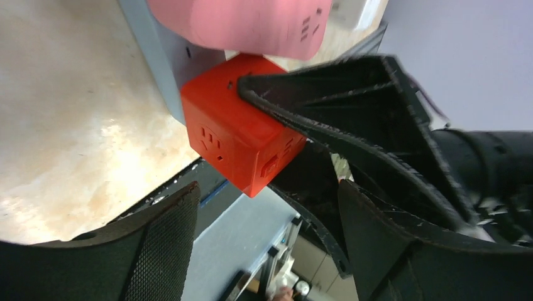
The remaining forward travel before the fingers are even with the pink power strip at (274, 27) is 2.6 in.
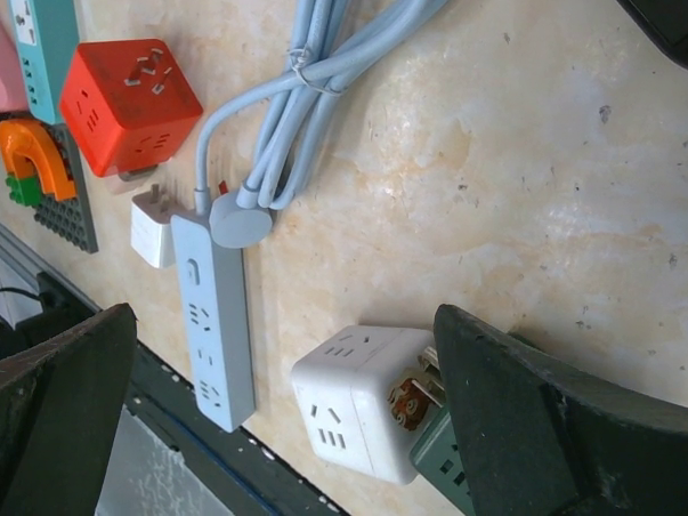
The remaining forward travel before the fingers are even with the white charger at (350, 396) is 0.4 in.
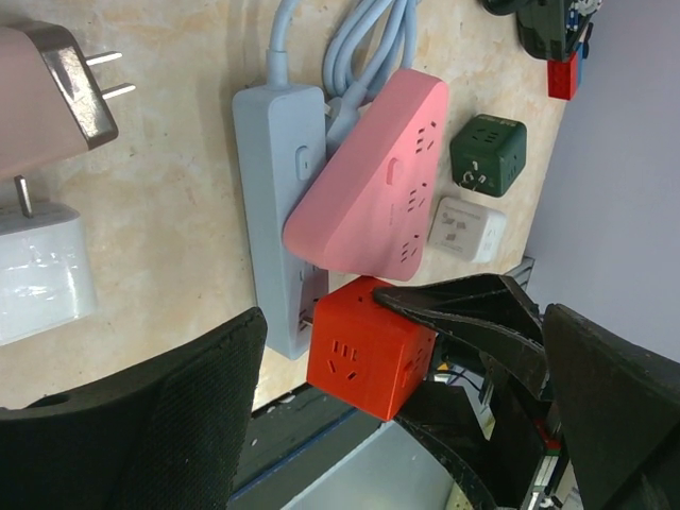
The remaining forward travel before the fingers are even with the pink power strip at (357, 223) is 3.8 in.
